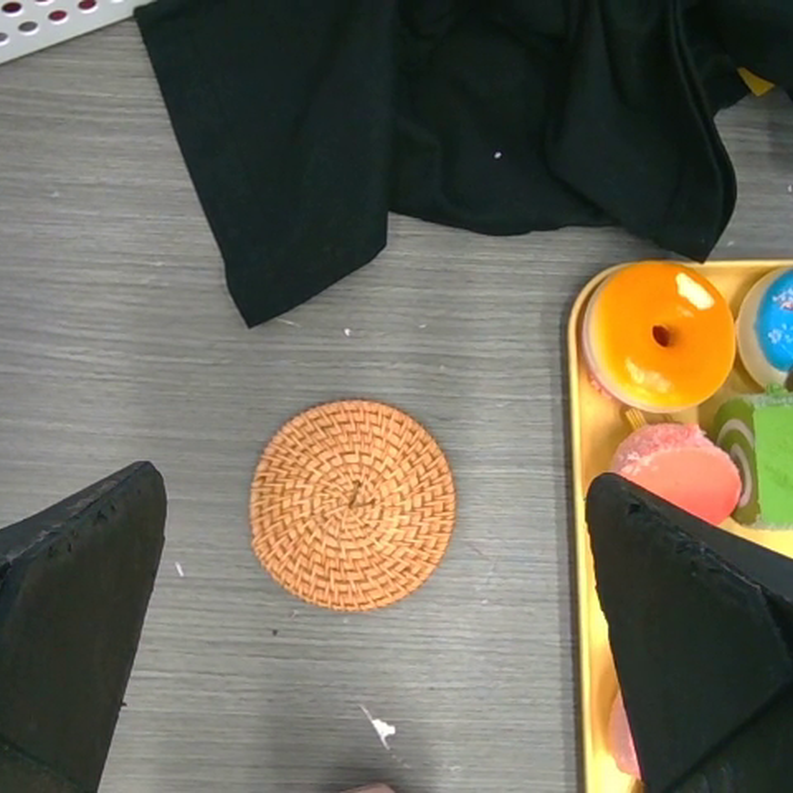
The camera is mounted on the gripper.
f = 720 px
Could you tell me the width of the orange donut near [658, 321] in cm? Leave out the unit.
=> 6.7
